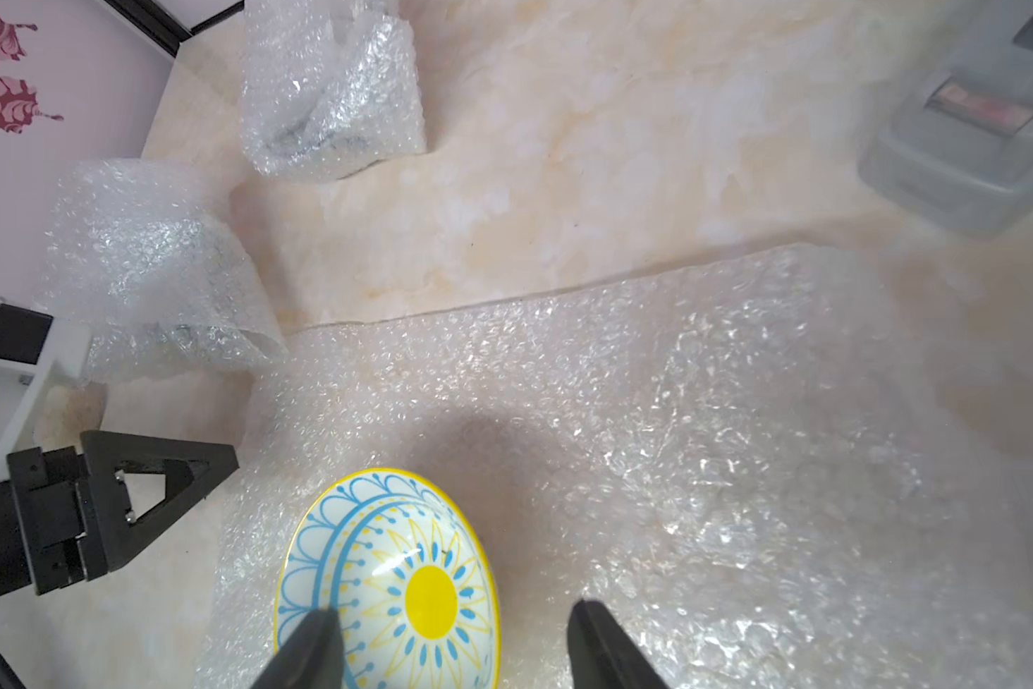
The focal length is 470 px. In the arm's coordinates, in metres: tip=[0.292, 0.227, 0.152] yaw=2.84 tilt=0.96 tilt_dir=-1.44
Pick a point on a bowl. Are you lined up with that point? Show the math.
Bowl: at (384, 561)
Spot straight below the gripper: (626, 600)
Gap right in the picture ≈ -0.115 m
Gap up in the picture ≈ 0.015 m
Picture right, in the arm's axes = (cos(yaw), sin(yaw)) = (cos(2.84), sin(2.84)) = (-0.955, 0.297)
Picture up, in the arm's axes = (-sin(yaw), cos(yaw)) = (-0.297, -0.955)
Move = gap right × picture right + gap up × picture up = -0.115 × (-0.955, 0.297) + 0.015 × (-0.297, -0.955) = (0.105, -0.048) m
Goal = tip + move = (0.292, 0.227) + (0.105, -0.048) = (0.397, 0.179) m
Length of the move = √(0.105² + (-0.048)²) = 0.115 m
Lined up (within 0.02 m)? 0.115 ≥ 0.02, so no
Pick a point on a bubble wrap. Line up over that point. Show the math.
Bubble wrap: at (333, 113)
Spot straight below the gripper: (626, 600)
Gap right in the picture ≈ -0.129 m
Gap up in the picture ≈ 0.258 m
Picture right, in the arm's axes = (cos(yaw), sin(yaw)) = (cos(2.84), sin(2.84)) = (-0.955, 0.297)
Picture up, in the arm's axes = (-sin(yaw), cos(yaw)) = (-0.297, -0.955)
Move = gap right × picture right + gap up × picture up = -0.129 × (-0.955, 0.297) + 0.258 × (-0.297, -0.955) = (0.047, -0.285) m
Goal = tip + move = (0.292, 0.227) + (0.047, -0.285) = (0.339, -0.058) m
Length of the move = √(0.047² + (-0.285)²) = 0.289 m
Lined up before the move (within 0.02 m)? 0.289 ≥ 0.02, so no
